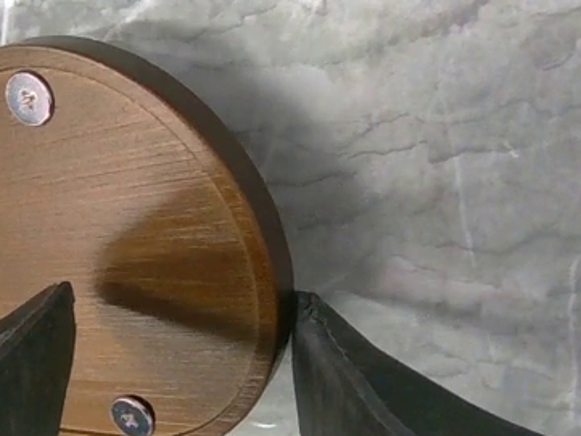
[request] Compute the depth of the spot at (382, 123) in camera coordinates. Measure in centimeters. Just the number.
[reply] 14.3
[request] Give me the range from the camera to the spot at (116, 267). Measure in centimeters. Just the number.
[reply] 14.6
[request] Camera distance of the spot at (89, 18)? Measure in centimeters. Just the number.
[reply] 15.7
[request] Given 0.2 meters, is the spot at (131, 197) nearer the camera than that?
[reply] yes
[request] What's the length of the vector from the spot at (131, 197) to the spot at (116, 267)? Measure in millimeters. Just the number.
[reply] 18
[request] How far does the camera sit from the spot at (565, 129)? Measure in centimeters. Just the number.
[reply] 13.2
